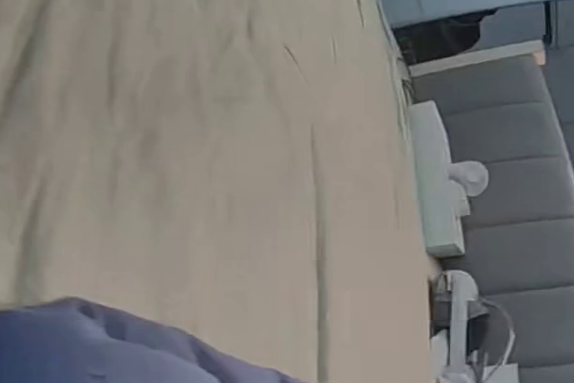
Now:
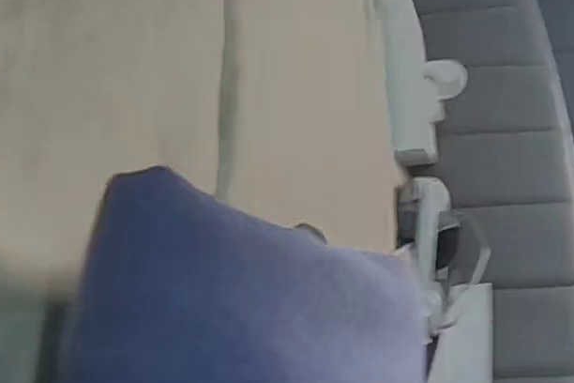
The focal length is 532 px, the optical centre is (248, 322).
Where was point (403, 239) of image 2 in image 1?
[438, 327]
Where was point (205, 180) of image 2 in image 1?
[308, 319]
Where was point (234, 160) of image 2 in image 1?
[327, 302]
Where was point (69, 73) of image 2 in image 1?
[260, 264]
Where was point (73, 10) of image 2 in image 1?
[258, 225]
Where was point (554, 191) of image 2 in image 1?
out of view
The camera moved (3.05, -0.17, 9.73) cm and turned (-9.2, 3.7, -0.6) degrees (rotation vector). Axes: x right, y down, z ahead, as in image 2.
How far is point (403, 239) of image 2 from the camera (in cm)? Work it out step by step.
In image 1: (438, 327)
Lens distortion: too large to triangulate
Depth by eye ≈ 81.9 cm
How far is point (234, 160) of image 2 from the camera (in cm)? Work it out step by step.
In image 1: (327, 302)
Lens distortion: small
Corrected for the turn = (327, 302) rotated by (9.2, -3.7, 0.6) degrees = (294, 216)
Parallax in x = 294 − 234 = 60 px
Pixels from centre = 294 − 248 = 46 px
Depth = (focal length × move right − pixels from centre × move ahead) ÷ parallax = (532 × 3.05 − 46 × 9.73) ÷ 60 = (1622.6 − 447.58) ÷ 60 = 1175.02 ÷ 60 = 19.6 cm
